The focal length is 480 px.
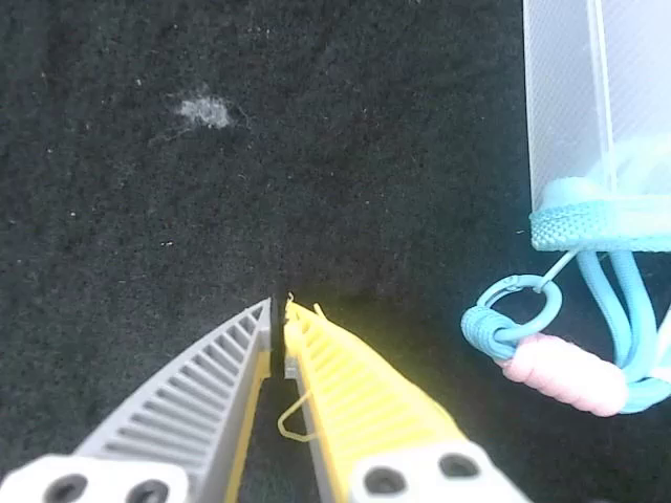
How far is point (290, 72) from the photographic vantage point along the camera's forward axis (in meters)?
0.151

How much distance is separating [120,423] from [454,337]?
0.097 m

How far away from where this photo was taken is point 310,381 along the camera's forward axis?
103mm

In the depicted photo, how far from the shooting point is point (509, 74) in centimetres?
15.3

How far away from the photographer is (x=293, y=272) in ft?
0.475

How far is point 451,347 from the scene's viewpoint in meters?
0.145

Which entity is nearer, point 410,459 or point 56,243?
point 410,459

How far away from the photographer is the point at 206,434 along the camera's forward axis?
0.085m

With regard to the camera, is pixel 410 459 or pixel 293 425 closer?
pixel 410 459

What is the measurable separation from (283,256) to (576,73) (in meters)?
0.098

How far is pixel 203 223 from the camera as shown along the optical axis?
0.145 meters

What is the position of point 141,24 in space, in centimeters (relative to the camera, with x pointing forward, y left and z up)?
(14.9, 5.7, 6.9)

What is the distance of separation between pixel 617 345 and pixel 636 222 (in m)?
0.044

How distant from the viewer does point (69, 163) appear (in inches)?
5.70

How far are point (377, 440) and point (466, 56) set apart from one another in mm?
122

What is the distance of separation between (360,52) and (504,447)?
13.0cm

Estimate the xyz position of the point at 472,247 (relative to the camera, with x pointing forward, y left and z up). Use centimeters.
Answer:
(14.7, -4.6, -0.1)

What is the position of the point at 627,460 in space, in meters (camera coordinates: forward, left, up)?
(0.145, -0.093, -0.066)

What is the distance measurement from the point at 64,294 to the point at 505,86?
0.150 m

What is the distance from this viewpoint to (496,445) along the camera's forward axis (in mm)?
144
